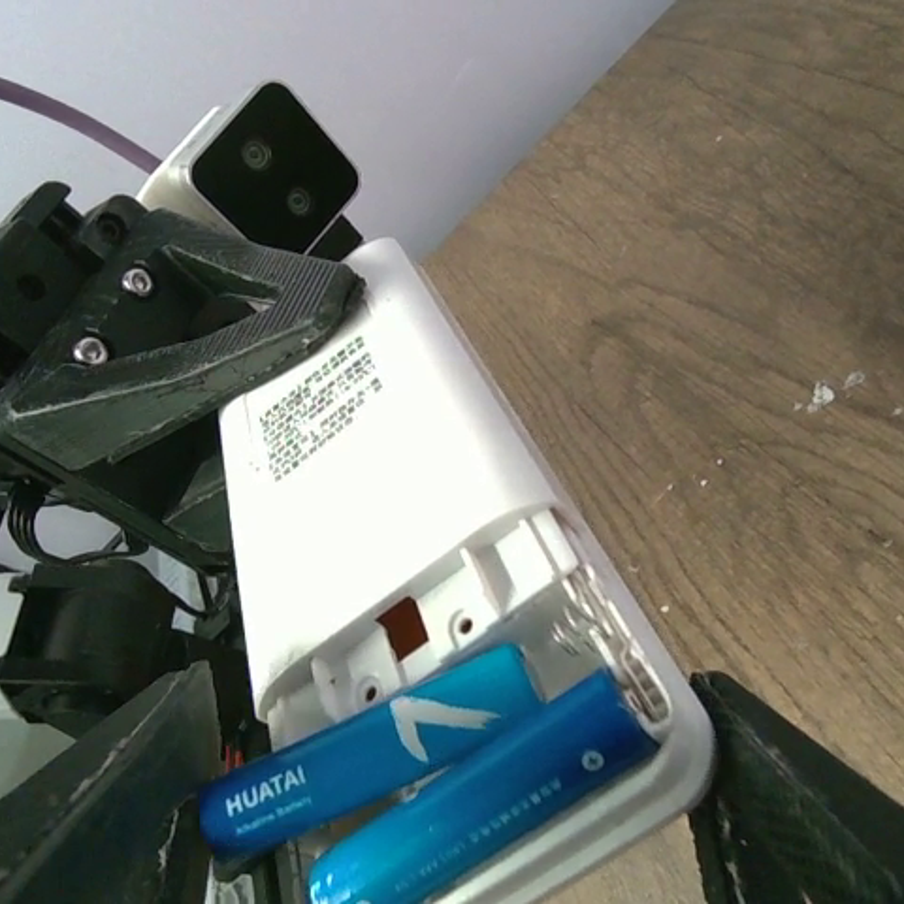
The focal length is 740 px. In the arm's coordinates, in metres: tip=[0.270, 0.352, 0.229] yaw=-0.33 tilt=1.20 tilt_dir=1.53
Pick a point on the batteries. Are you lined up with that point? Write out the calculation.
Batteries: at (490, 801)
Spot straight below the gripper: (479, 717)
Offset right in the picture ≈ 0.009 m
Offset up in the picture ≈ -0.013 m
Picture right, in the arm's axes = (cos(yaw), sin(yaw)) = (cos(-0.33), sin(-0.33)) = (0.946, -0.324)
Picture up, in the arm's axes = (-sin(yaw), cos(yaw)) = (0.324, 0.946)
Move = offset right · picture right + offset up · picture up = 0.009 · (0.946, -0.324) + (-0.013) · (0.324, 0.946) = (0.004, -0.015) m
Target = tip + move = (0.270, 0.352) + (0.004, -0.015) = (0.274, 0.337) m
Distance to move = √(0.004² + (-0.015)²) = 0.016 m
Lined up (within 0.02 m)? 0.016 < 0.02, so yes
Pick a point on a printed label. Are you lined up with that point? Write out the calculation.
Printed label: at (311, 405)
Spot straight below the gripper: (479, 717)
Offset right in the picture ≈ -0.026 m
Offset up in the picture ≈ 0.057 m
Picture right, in the arm's axes = (cos(yaw), sin(yaw)) = (cos(-0.33), sin(-0.33)) = (0.946, -0.324)
Picture up, in the arm's axes = (-sin(yaw), cos(yaw)) = (0.324, 0.946)
Move = offset right · picture right + offset up · picture up = -0.026 · (0.946, -0.324) + 0.057 · (0.324, 0.946) = (-0.006, 0.062) m
Target = tip + move = (0.270, 0.352) + (-0.006, 0.062) = (0.264, 0.414) m
Distance to move = √((-0.006)² + 0.062²) = 0.062 m
Lined up (within 0.02 m)? 0.062 ≥ 0.02, so no
